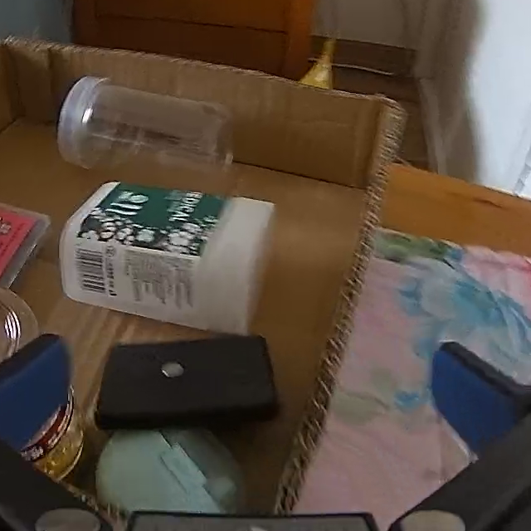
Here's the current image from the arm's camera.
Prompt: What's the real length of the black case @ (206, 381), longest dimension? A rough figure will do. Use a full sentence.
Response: At full length, the black case @ (206, 381) measures close to 65 millimetres.

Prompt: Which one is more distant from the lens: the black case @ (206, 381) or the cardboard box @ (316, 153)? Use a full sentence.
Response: Of the two, the black case @ (206, 381) and the cardboard box @ (316, 153), the farther is the cardboard box.

